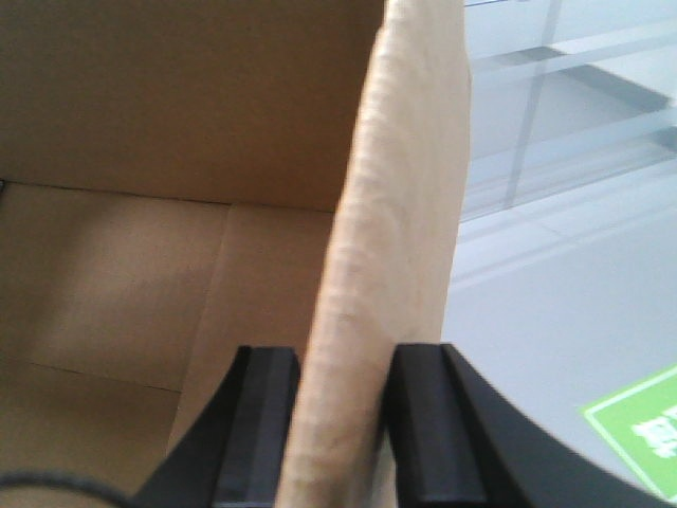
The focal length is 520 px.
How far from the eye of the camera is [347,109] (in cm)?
25.4

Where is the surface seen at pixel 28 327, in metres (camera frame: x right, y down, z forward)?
(-0.199, 0.059, 0.341)

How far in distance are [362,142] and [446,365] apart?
0.150 ft

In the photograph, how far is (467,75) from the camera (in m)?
0.20

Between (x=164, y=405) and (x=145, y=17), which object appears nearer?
(x=145, y=17)

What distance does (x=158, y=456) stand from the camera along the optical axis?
294 millimetres

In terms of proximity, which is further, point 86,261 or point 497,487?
point 86,261

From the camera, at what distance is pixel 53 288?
13.88 inches

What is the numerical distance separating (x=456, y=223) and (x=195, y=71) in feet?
0.46

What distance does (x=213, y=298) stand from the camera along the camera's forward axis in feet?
1.10

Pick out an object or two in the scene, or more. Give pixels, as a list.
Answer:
- green label (635, 424)

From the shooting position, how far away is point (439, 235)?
0.17 m

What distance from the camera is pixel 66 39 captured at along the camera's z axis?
0.23 meters

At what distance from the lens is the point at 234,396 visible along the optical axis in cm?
9.4

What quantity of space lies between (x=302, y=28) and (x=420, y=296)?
0.12 meters

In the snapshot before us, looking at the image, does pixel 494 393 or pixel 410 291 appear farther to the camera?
pixel 410 291

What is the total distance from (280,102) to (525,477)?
206 mm

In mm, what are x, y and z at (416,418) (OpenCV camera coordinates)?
(13, 30, 86)
